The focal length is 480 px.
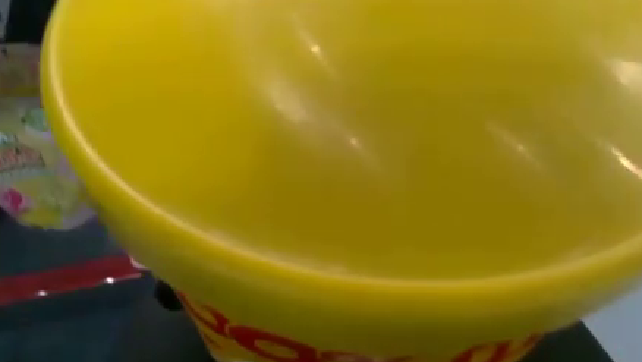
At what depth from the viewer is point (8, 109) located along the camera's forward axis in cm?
53.1

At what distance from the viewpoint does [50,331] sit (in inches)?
37.89

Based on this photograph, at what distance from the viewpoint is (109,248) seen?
2.111ft

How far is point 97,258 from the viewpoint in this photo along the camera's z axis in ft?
2.094

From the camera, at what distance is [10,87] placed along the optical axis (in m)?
0.585

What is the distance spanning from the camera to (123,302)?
0.998m

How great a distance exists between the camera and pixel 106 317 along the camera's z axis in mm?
987

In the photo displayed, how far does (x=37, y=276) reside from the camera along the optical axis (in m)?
0.624

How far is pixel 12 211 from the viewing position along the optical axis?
61.6 centimetres
